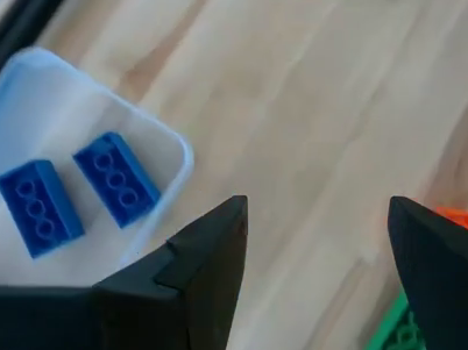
How long is the blue block at <29, 186> physically? Tell me briefly. Answer: I'd say 0.064m.
From the blue block at <29, 186>, how far is the green block at <392, 337>? Tell me briefly. Answer: Close to 0.290m.
